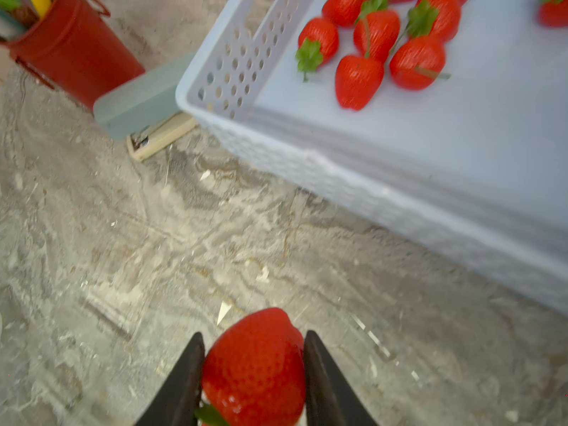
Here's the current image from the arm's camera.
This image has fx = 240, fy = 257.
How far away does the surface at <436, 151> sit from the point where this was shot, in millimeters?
Its depth is about 220 mm.
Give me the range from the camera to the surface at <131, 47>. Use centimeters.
Depth: 34 cm.
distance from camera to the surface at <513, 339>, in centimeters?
The surface at <513, 339> sits about 18 cm away.
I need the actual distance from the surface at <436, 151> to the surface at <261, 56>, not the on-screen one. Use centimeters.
That's roughly 18 cm.
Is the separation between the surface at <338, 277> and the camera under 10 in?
yes
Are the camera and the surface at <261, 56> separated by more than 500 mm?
no
